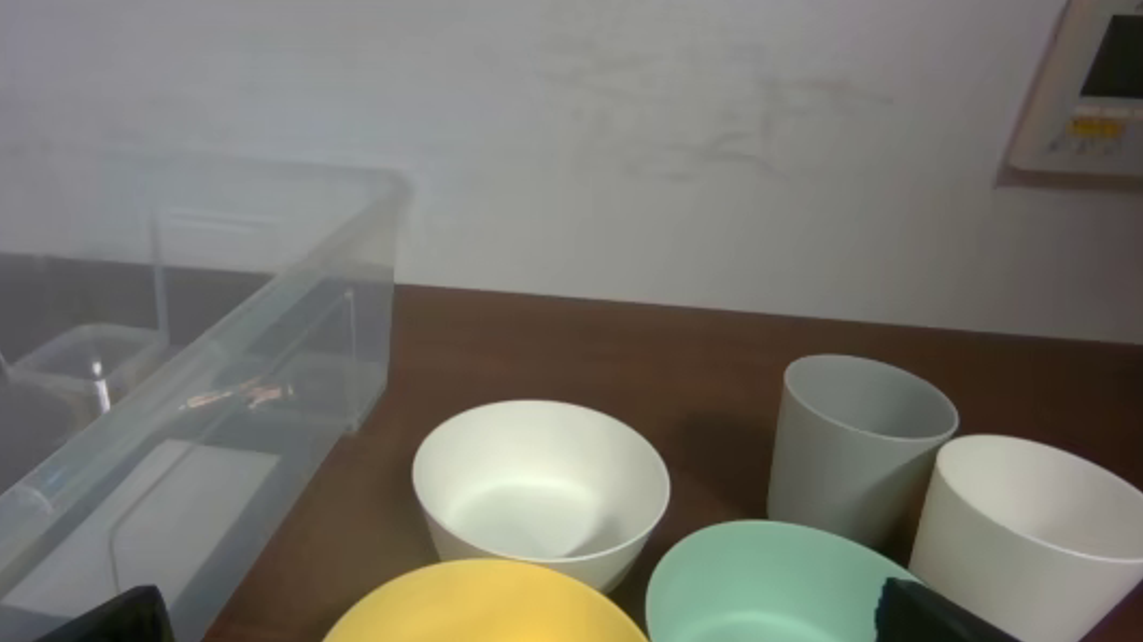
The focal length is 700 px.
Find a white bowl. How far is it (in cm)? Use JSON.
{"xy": [541, 479], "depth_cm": 38.0}
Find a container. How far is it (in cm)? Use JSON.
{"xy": [110, 309], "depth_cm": 50.3}
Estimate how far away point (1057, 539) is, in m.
0.297
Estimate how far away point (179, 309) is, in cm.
49.5
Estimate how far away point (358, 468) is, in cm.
39.7
